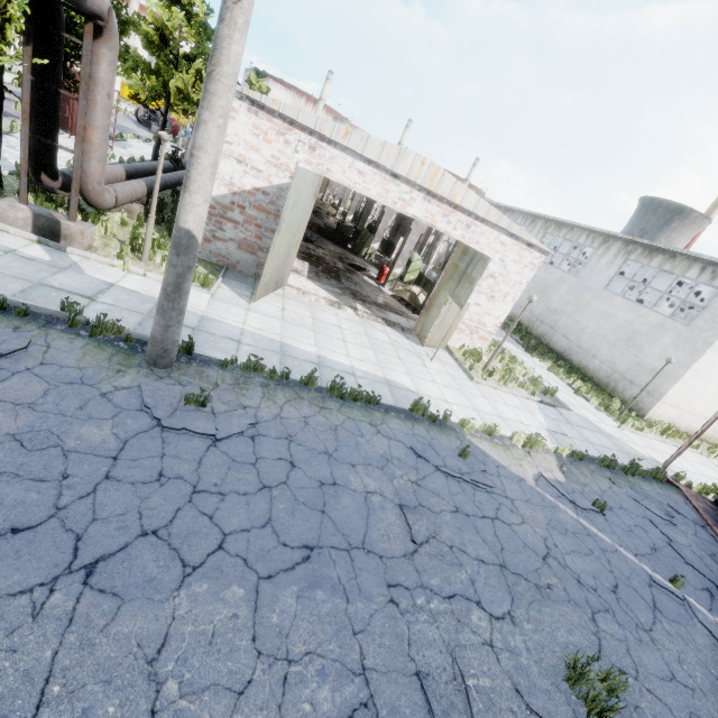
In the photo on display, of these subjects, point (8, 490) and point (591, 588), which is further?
point (591, 588)

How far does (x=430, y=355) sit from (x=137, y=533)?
10955mm

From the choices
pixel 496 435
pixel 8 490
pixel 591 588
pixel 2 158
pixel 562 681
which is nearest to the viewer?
pixel 8 490

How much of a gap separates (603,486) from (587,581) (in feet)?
14.8

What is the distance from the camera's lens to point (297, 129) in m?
10.8

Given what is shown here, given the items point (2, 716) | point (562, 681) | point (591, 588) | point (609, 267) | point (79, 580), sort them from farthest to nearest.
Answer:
point (609, 267) > point (591, 588) > point (562, 681) > point (79, 580) > point (2, 716)

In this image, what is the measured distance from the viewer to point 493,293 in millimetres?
14656

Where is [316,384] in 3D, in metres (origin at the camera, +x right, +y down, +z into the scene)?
(-0.92, 0.55, 7.86)

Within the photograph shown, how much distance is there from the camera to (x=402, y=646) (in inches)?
163

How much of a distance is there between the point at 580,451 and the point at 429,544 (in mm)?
7640

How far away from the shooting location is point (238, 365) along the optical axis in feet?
25.1

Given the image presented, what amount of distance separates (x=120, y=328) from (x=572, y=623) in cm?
905

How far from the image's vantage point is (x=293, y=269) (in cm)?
1522

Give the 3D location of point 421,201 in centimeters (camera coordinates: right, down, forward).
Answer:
(215, -545, 1241)

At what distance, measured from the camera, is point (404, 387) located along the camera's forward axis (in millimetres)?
10109

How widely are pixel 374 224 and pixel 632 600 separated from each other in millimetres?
31571

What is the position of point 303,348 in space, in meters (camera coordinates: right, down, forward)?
(-1.48, -0.28, 9.59)

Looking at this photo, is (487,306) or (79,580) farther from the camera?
(487,306)

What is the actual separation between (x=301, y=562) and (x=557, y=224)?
30.7 m

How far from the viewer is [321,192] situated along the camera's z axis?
182 ft

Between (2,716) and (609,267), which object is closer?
(2,716)

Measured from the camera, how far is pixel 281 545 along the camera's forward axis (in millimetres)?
4590

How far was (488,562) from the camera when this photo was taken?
19.1 feet
